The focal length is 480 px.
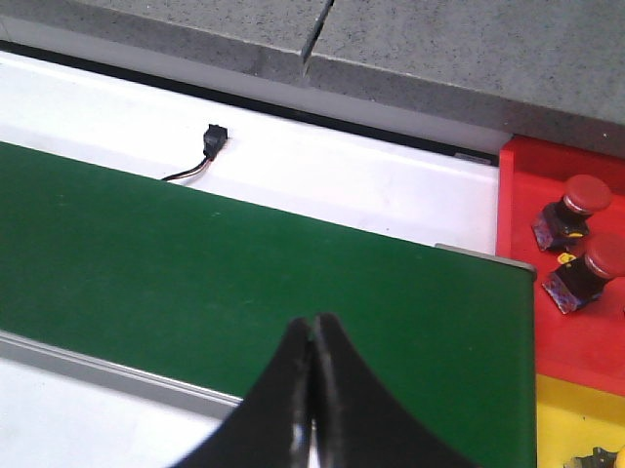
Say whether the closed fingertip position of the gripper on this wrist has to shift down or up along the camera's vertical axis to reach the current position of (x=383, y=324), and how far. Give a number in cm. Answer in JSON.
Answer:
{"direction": "down", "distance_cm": 3.7}

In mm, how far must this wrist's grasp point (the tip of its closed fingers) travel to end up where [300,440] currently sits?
51

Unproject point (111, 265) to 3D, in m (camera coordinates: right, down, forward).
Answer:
(-0.145, 0.030, 0.341)

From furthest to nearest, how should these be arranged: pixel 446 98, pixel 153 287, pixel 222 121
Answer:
pixel 222 121 > pixel 446 98 > pixel 153 287

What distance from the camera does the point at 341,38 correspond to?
1.555 feet

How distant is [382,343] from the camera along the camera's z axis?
0.319 meters

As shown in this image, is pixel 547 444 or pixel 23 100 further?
pixel 23 100

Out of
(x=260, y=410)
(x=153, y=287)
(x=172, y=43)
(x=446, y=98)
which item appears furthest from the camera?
(x=172, y=43)

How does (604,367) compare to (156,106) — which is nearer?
(604,367)

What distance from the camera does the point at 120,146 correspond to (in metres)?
0.500

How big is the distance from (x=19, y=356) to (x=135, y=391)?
9.2 centimetres

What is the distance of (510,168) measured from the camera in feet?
1.537

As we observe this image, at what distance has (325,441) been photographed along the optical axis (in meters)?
0.082

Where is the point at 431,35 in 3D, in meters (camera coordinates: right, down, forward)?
(0.116, -0.189, 0.484)

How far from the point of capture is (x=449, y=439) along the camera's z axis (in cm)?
28.7

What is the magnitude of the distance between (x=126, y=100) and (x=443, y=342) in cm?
42.9

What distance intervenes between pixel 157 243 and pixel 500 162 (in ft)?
1.088

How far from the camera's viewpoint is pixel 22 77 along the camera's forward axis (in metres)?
0.554

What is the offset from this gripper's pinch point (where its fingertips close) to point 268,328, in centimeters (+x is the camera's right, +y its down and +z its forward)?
(-3.3, 3.8, 20.4)

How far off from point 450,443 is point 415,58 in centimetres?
33.9

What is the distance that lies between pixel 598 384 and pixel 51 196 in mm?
429

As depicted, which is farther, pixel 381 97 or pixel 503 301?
pixel 381 97

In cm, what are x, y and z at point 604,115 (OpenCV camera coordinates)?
(25.6, -9.6, 42.8)

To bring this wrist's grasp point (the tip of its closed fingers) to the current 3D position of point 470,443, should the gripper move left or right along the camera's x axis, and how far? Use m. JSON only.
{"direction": "right", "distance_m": 0.091}

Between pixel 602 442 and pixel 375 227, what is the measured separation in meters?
0.241

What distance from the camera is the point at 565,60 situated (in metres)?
0.471

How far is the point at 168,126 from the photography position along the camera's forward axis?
20.51 inches
